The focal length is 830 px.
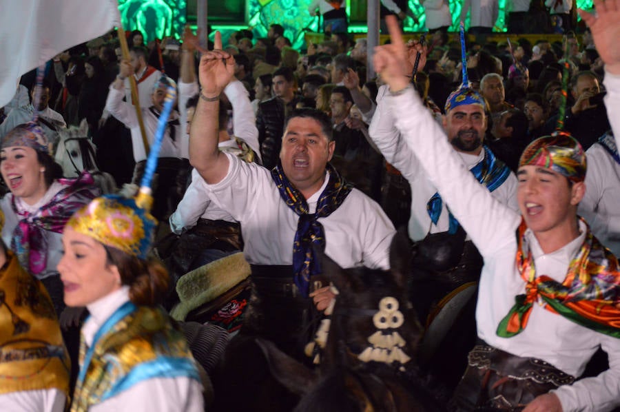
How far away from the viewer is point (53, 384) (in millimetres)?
3225

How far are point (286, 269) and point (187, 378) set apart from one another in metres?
1.50

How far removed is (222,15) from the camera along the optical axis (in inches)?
928

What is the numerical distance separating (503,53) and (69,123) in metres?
6.46

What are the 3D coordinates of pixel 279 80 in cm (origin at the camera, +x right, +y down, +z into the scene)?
(-33, -133, 887)

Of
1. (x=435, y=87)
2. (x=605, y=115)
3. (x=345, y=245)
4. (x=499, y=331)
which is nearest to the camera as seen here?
(x=499, y=331)

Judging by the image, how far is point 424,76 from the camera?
25.2ft

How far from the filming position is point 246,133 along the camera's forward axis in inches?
254

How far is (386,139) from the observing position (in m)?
5.25

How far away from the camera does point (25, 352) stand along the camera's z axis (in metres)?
3.19

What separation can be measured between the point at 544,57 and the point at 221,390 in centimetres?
1002

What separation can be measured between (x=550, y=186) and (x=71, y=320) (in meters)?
2.38

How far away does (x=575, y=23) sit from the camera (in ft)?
15.5

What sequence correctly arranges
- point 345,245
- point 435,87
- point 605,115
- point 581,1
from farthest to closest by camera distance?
point 581,1
point 435,87
point 605,115
point 345,245

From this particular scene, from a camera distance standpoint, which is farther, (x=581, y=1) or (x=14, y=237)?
(x=581, y=1)

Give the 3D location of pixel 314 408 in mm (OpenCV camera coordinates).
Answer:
(14, 613, 2512)

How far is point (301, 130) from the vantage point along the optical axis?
441 centimetres

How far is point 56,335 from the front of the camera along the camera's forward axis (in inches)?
132

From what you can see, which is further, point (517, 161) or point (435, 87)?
point (435, 87)

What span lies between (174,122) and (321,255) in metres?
4.62

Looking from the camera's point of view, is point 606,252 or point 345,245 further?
point 345,245

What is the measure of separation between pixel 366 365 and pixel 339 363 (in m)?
0.10

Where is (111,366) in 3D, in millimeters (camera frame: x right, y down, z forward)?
(-646, 523, 2703)
